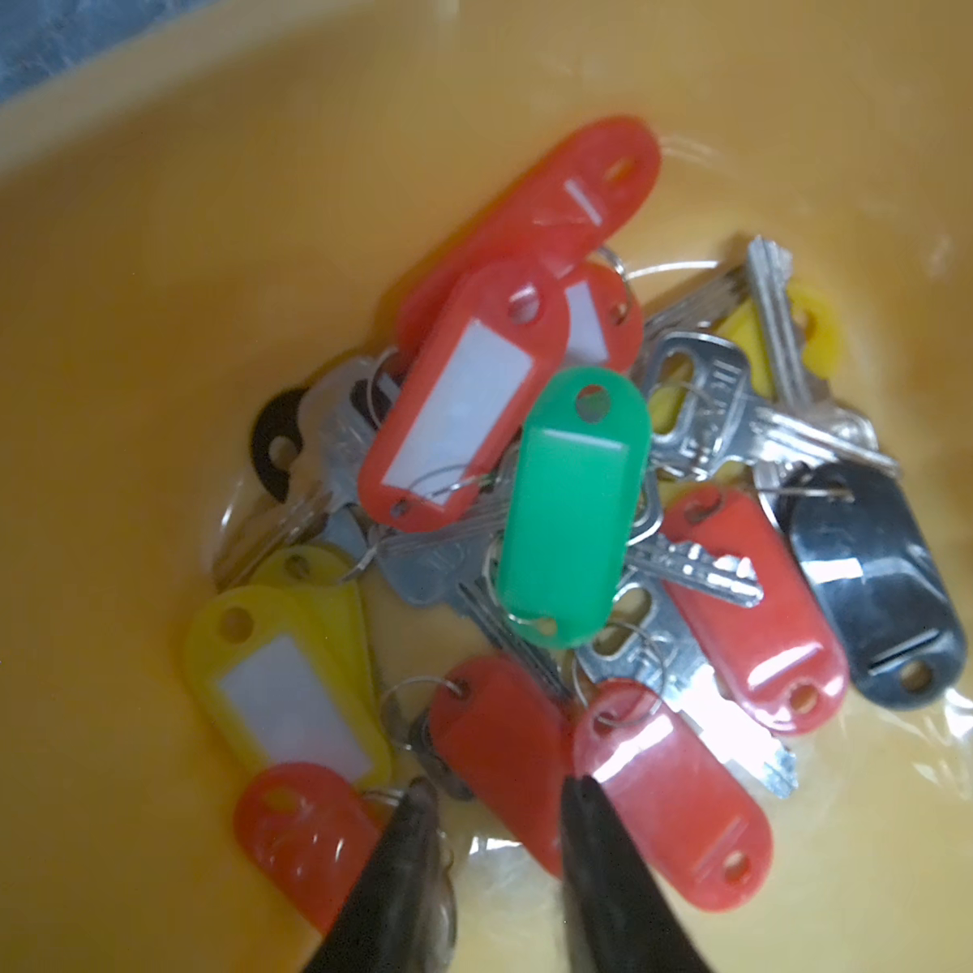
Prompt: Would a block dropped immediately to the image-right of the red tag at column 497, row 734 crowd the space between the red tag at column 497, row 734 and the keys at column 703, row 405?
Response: Yes.

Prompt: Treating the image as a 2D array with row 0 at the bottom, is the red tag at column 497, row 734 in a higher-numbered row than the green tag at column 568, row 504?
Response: No.

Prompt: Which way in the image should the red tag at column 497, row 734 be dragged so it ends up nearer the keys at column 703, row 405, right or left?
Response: Right.

